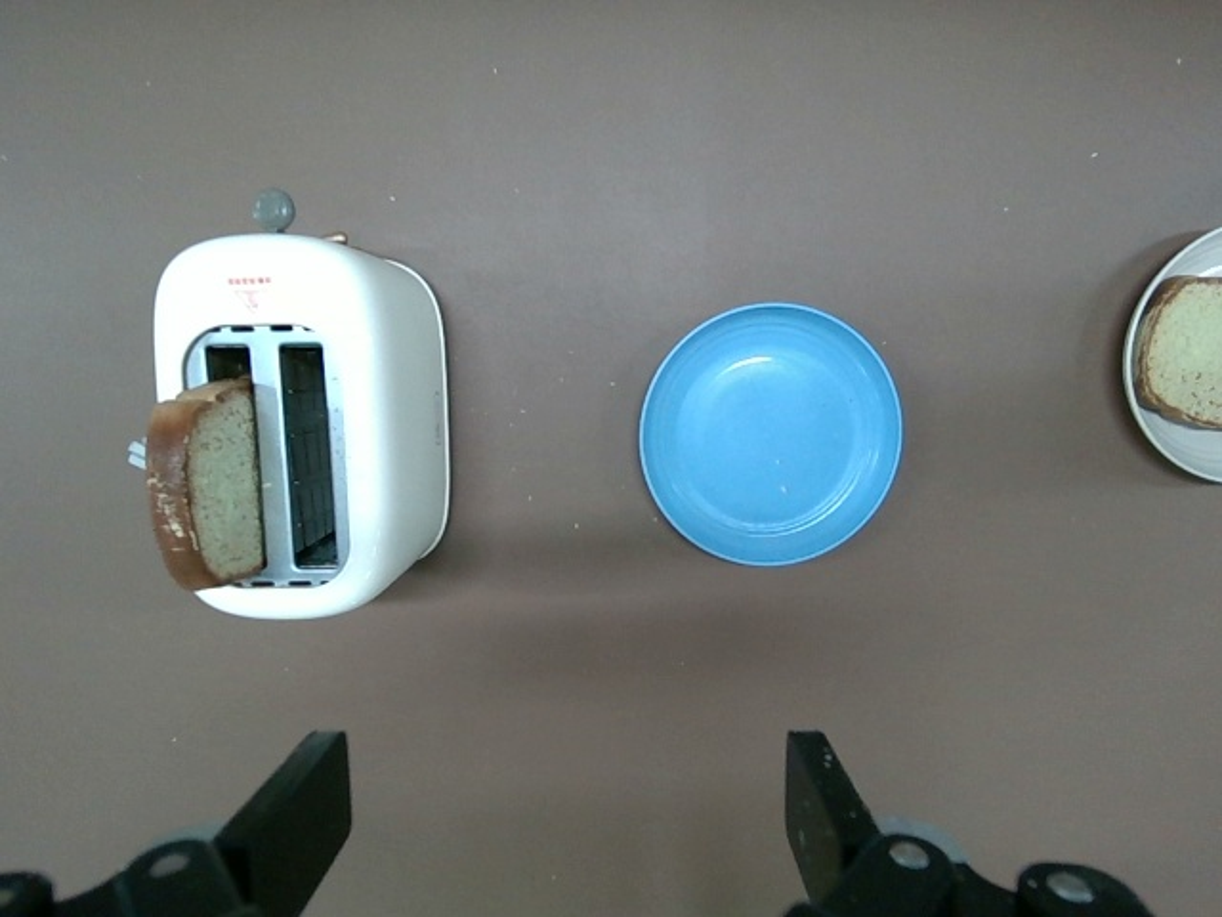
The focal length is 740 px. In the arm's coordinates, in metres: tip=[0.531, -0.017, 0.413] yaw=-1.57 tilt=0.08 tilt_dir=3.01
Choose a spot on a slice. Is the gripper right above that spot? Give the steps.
Slice: at (201, 459)
Where the gripper would land: (609, 456)
Gap right in the image ≈ -0.198 m
Gap up in the image ≈ 0.036 m
Image right, in the arm's axes = (cos(yaw), sin(yaw)) = (cos(-1.57), sin(-1.57)) = (0.001, -1.000)
Image up, in the arm's axes = (-sin(yaw), cos(yaw)) = (1.000, 0.001)
Move = gap right × image right + gap up × image up = -0.198 × (0.001, -1.000) + 0.036 × (1.000, 0.001) = (0.036, 0.198) m
New position = tip + move = (0.531, -0.017) + (0.036, 0.198) = (0.567, 0.181) m
Distance to move = √(0.036² + 0.198²) = 0.201 m
Lined up (within 0.02 m)? 0.201 ≥ 0.02, so no
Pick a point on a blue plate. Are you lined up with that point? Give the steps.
Blue plate: at (770, 419)
Where the gripper would land: (609, 456)
Gap right in the image ≈ 0.125 m
Gap up in the image ≈ 0.027 m
Image right, in the arm's axes = (cos(yaw), sin(yaw)) = (cos(-1.57), sin(-1.57)) = (0.001, -1.000)
Image up, in the arm's axes = (-sin(yaw), cos(yaw)) = (1.000, 0.001)
Move = gap right × image right + gap up × image up = 0.125 × (0.001, -1.000) + 0.027 × (1.000, 0.001) = (0.027, -0.125) m
New position = tip + move = (0.531, -0.017) + (0.027, -0.125) = (0.558, -0.142) m
Distance to move = √(0.027² + (-0.125)²) = 0.128 m
Lined up (within 0.02 m)? 0.128 ≥ 0.02, so no
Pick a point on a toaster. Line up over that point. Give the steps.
Toaster: at (333, 329)
Where the gripper would land: (609, 456)
Gap right in the image ≈ -0.147 m
Gap up in the image ≈ 0.099 m
Image right, in the arm's axes = (cos(yaw), sin(yaw)) = (cos(-1.57), sin(-1.57)) = (0.001, -1.000)
Image up, in the arm's axes = (-sin(yaw), cos(yaw)) = (1.000, 0.001)
Move = gap right × image right + gap up × image up = -0.147 × (0.001, -1.000) + 0.099 × (1.000, 0.001) = (0.099, 0.147) m
New position = tip + move = (0.531, -0.017) + (0.099, 0.147) = (0.630, 0.130) m
Distance to move = √(0.099² + 0.147²) = 0.177 m
Lined up already (within 0.02 m)? 0.177 ≥ 0.02, so no
